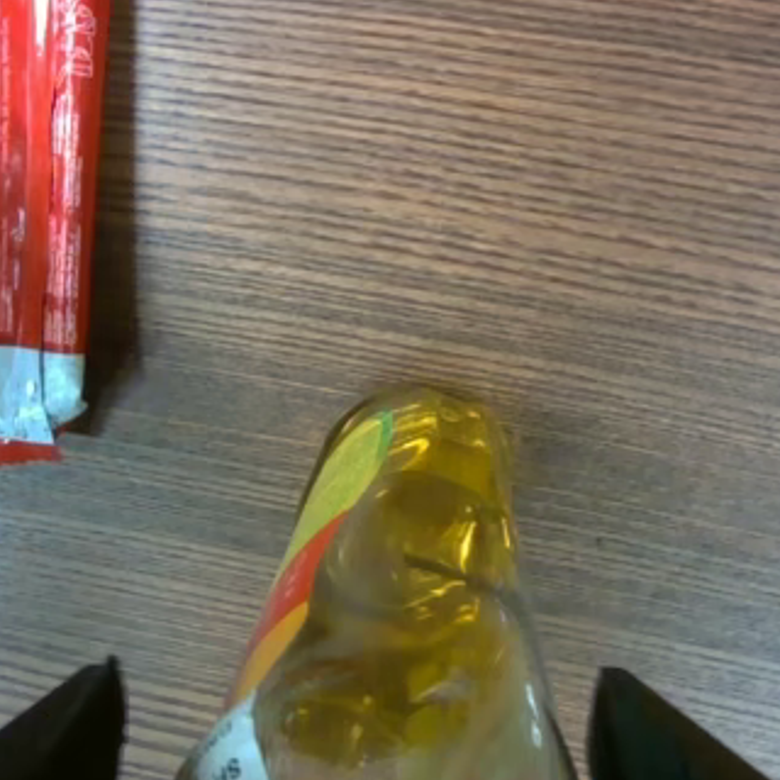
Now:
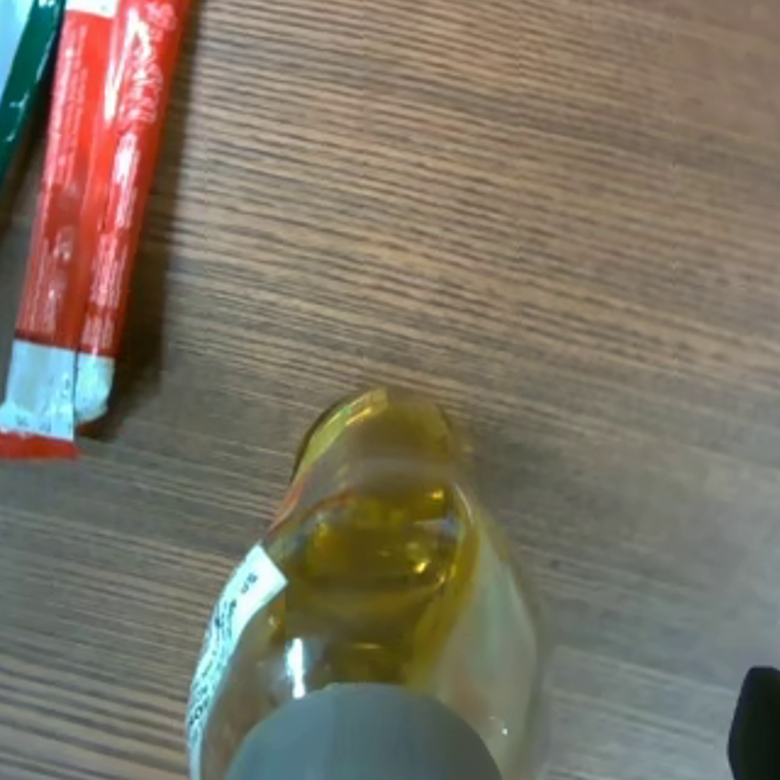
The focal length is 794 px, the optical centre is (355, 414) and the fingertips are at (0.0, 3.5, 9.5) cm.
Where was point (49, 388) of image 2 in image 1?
[18, 392]
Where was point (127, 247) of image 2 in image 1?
[81, 227]
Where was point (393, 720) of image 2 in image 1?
out of view
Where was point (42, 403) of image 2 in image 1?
[12, 408]
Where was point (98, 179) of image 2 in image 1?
[38, 151]
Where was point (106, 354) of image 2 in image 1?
[72, 351]
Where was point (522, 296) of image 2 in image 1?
[544, 241]
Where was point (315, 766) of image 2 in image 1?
out of view
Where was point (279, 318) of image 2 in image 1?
[264, 289]
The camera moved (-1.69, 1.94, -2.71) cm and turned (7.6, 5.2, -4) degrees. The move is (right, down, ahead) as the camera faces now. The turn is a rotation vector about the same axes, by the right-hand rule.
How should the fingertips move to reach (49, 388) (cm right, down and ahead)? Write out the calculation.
Match in image 1: (18, 392)
Lens distortion: small
Corrected for the turn = (18, 392) rotated by (-7.6, -5.2, 4) degrees = (-73, 472)
Parallax in x = -73 - 49 = -122 px
Pixels from centre = -73 - 355 = -428 px
Depth = (focal length * move right - pixels from centre * move ahead) / parallax = (794 * (-1.69) - (-428) * (-2.71)) / (-122) = (-1341.86 - 1159.88) / (-122) = -2501.74 / (-122) = 20.5 cm
Right of the camera = (x - centre x) * depth / focal length = (49 - 355) * 20.5 / 794 = -7.9 cm
Down from the camera = (y - centre y) * depth / focal length = (388 - 414) * 20.5 / 794 = -0.7 cm
Offset = (right, down, depth) - fingertips = (-7.9, -0.7, 20.5) - (0.0, 3.5, 9.5) = (-7.9, -4.2, 11.0) cm
Between the fingers? no
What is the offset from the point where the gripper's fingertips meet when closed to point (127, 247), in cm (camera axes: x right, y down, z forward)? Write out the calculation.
Match in image 1: (81, 227)
Lens distortion: small
Corrected for the turn = (81, 227) rotated by (-7.6, -5.2, 4) degrees = (16, 310)
Parallax in x = 16 - 127 = -111 px
Pixels from centre = 16 - 355 = -339 px
Depth = (focal length * move right - pixels from centre * move ahead) / parallax = (794 * (-1.69) - (-339) * (-2.71)) / (-111) = (-1341.86 - 918.69) / (-111) = -2260.55 / (-111) = 20.4 cm
Right of the camera = (x - centre x) * depth / focal length = (127 - 355) * 20.4 / 794 = -5.9 cm
Down from the camera = (y - centre y) * depth / focal length = (247 - 414) * 20.4 / 794 = -4.3 cm
Offset = (right, down, depth) - fingertips = (-5.9, -4.3, 20.4) - (0.0, 3.5, 9.5) = (-5.9, -7.8, 10.9) cm
Between the fingers? no
